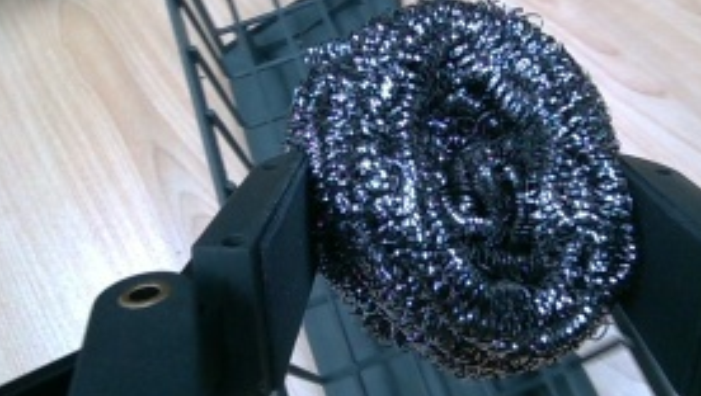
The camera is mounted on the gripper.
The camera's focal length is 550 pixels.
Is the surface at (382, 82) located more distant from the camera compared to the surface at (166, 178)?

No

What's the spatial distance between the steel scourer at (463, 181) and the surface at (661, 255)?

3 centimetres

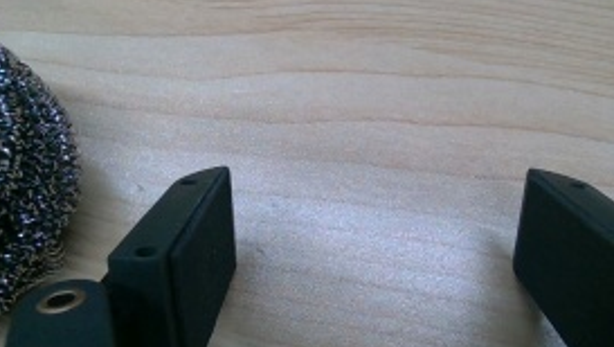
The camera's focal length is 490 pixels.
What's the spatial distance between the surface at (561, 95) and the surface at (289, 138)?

7 centimetres

